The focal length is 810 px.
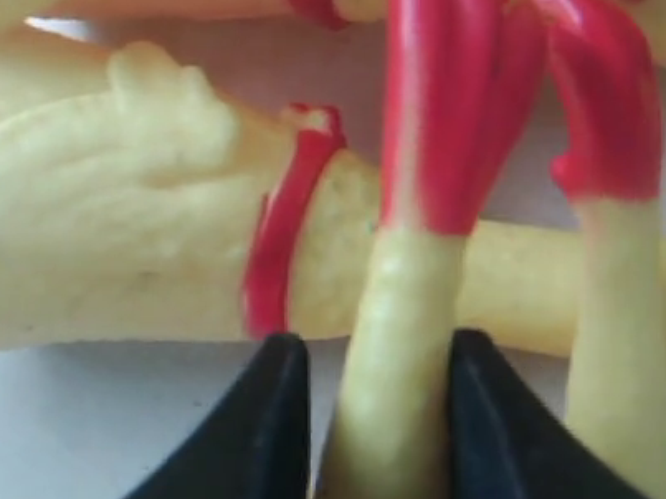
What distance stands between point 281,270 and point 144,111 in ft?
0.13

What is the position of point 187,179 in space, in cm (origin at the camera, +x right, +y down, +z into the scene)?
(-2.6, -1.3, 14.8)

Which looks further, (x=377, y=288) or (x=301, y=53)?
(x=301, y=53)

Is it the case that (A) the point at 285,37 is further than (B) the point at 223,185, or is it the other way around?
(A) the point at 285,37

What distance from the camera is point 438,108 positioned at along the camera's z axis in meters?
0.11

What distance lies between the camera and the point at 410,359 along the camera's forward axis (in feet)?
0.36

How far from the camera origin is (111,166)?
146mm

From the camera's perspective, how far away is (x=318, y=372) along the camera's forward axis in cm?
20.1

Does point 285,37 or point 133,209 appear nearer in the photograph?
point 133,209

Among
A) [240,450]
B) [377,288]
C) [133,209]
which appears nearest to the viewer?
[240,450]

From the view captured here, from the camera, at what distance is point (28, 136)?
5.72 inches

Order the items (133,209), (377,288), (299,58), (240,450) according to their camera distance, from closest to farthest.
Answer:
(240,450)
(377,288)
(133,209)
(299,58)

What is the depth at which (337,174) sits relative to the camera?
15.8cm

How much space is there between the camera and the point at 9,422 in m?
0.23

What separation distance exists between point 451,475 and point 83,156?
0.274 feet

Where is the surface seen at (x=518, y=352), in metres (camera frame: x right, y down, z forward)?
(0.040, 0.022, 0.176)

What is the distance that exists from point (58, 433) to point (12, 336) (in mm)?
62

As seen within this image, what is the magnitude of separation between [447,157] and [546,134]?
0.10 meters

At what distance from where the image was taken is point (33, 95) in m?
0.15

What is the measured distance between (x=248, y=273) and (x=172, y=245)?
15mm

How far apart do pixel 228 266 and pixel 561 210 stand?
0.08 meters

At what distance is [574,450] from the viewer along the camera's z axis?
8.6 centimetres

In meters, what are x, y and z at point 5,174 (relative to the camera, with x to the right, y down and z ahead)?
(-0.057, -0.013, 0.145)
